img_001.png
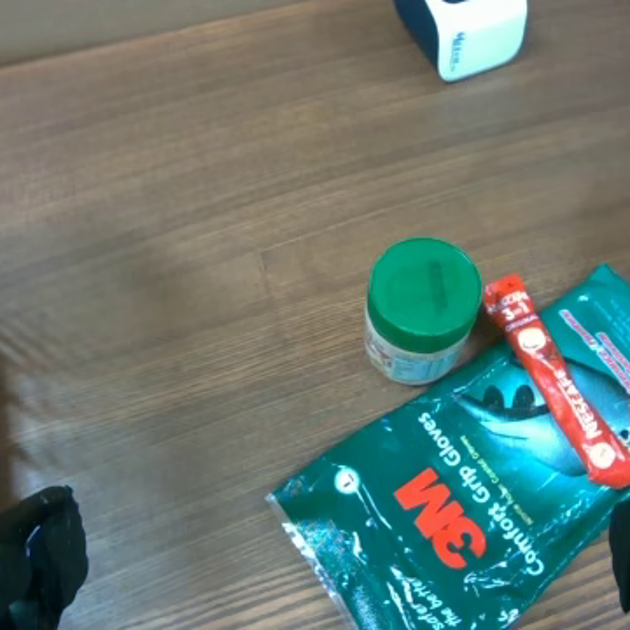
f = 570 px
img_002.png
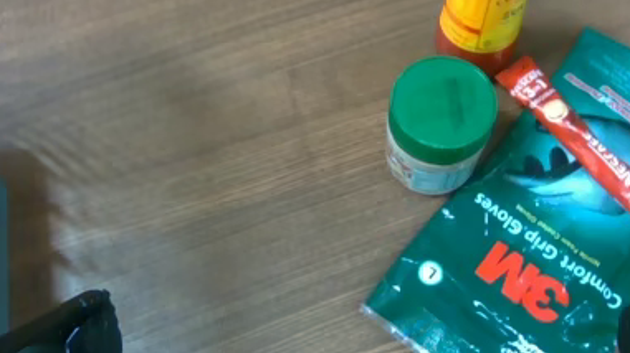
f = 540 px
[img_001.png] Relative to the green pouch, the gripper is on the left.
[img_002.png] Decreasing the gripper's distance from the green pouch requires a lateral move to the right.
